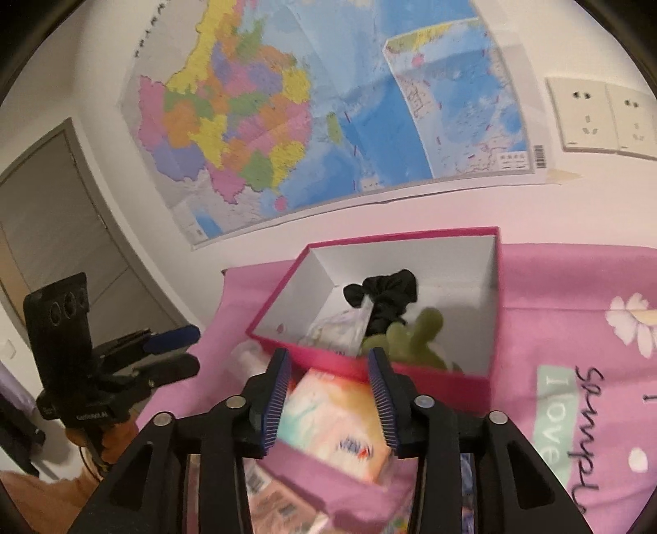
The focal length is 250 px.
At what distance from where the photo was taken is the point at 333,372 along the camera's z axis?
0.223m

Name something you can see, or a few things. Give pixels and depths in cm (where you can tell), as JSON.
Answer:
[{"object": "black scrunchie", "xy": [388, 294], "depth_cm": 27.9}, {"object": "pastel-printed pack", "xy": [341, 423], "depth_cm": 17.8}, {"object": "clear plastic packet", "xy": [339, 329]}, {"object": "large coloured wall map", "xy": [312, 111], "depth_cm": 25.9}, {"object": "pink box", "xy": [411, 372]}, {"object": "pink cloth", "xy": [575, 271]}]

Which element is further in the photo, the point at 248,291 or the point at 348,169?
the point at 248,291

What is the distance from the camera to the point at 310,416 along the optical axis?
0.637 feet

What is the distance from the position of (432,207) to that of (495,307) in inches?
5.49

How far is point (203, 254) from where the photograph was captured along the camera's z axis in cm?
69.4

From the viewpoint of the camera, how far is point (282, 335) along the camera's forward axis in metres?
0.318

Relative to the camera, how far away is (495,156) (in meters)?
0.195

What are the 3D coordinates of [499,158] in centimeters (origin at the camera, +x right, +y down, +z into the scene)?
(17.5, -13.4, 19.4)

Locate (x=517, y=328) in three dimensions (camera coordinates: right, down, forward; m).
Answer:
(0.196, 0.044, 0.210)

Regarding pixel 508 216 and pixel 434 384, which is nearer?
pixel 434 384

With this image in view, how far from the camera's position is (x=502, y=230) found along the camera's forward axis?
24.3 centimetres

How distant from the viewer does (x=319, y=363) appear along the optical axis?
0.729ft

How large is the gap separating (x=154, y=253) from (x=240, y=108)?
3.349 ft

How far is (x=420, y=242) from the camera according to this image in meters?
0.264

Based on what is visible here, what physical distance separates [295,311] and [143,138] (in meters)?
0.644

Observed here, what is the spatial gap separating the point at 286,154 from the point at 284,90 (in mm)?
98

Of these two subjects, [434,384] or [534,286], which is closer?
[434,384]
